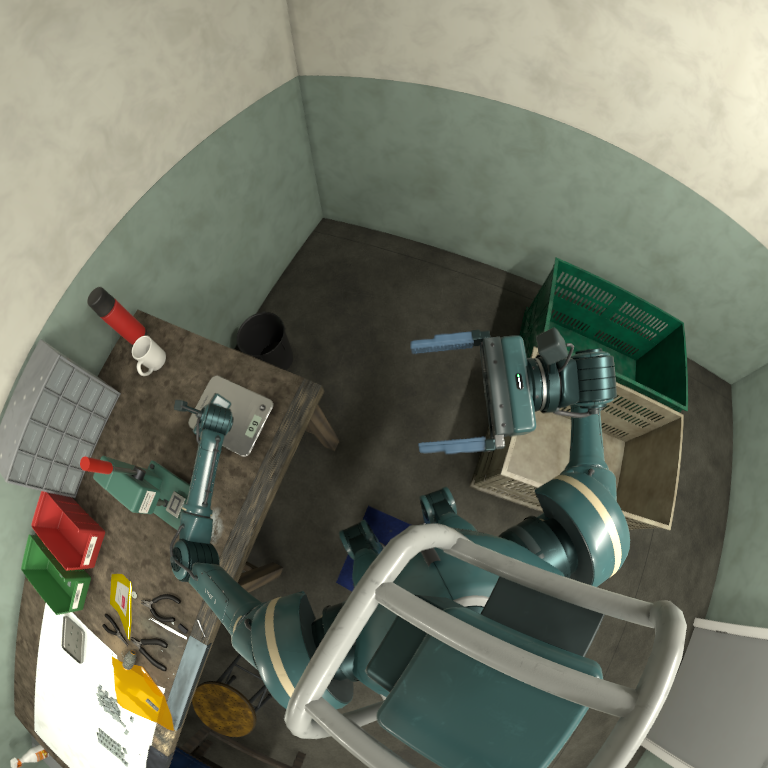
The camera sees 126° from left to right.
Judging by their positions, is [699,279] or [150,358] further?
[699,279]

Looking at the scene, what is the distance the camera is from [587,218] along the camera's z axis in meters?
1.403

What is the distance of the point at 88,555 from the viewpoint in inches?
26.67

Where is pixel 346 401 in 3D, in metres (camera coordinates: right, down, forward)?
(-0.184, 0.086, 1.701)

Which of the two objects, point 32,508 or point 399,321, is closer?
point 32,508

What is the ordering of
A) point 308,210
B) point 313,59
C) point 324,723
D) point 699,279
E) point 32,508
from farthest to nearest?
point 308,210 > point 699,279 > point 313,59 > point 32,508 > point 324,723

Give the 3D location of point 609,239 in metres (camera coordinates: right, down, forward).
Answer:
(1.171, -0.751, 1.438)

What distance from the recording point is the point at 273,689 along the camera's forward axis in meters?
0.281

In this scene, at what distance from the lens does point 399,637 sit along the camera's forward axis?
20.9 cm

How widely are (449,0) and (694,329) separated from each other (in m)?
2.219

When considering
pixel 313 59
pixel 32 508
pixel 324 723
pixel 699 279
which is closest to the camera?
pixel 324 723

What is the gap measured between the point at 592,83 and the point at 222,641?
2.924 meters

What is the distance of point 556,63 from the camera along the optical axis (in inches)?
31.80

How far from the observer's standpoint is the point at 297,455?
1.602 metres

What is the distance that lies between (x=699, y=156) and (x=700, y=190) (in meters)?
0.176

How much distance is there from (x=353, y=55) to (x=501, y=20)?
675mm

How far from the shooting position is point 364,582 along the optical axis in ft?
0.572

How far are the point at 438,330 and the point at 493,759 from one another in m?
1.826

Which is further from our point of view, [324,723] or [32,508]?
[32,508]

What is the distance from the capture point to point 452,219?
1817mm

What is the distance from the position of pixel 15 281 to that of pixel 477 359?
195.6 cm

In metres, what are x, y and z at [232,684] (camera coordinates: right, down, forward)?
(-0.749, 1.486, 1.149)

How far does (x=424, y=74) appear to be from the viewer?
107.5 centimetres
